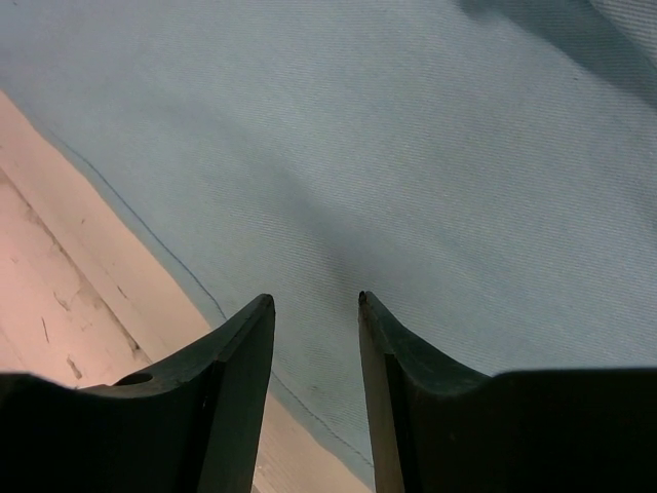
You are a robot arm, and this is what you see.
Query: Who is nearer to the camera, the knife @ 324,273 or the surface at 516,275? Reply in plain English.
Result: I don't see any knife in this image.
Query: Estimate how far from the lens the surface at 205,108 is. Reply in plain English.
Result: About 23.5 cm from the camera.
Query: Tell me the distance between the camera and the surface at 34,302. Reply in plain English.
Result: Close to 29.8 cm.
